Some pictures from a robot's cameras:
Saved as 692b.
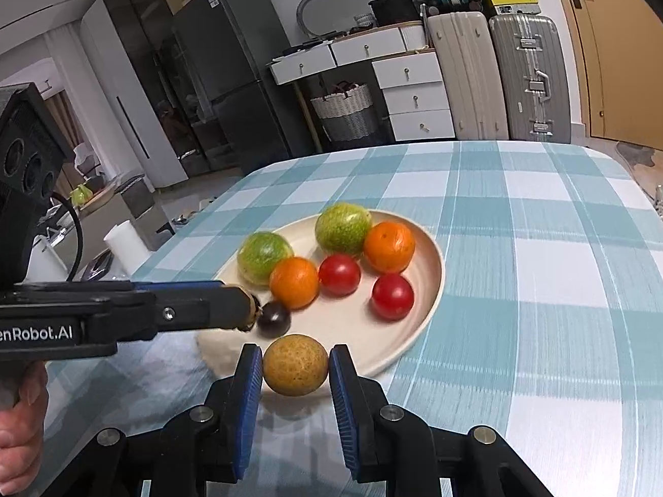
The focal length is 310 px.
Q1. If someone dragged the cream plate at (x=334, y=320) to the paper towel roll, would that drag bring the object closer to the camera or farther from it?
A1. farther

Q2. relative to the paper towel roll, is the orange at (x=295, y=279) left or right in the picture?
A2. right

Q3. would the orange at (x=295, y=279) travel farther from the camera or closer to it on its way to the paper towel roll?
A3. farther

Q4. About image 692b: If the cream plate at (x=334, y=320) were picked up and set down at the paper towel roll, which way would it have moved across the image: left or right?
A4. left

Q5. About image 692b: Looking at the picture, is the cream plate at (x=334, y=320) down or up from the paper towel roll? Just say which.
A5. down

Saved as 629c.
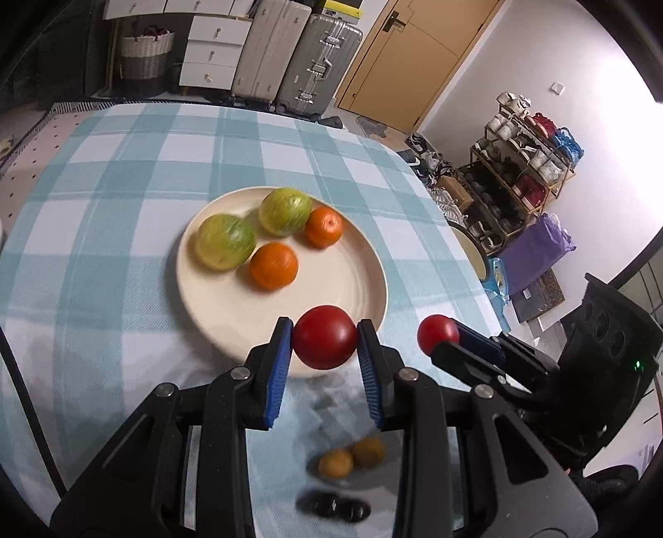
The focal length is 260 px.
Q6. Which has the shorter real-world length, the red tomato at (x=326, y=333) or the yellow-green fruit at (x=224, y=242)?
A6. the red tomato

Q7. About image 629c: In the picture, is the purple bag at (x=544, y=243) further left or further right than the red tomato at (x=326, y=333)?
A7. right

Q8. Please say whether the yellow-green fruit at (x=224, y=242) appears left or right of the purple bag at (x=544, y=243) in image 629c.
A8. left

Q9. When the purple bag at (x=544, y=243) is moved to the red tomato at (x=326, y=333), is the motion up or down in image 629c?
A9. down

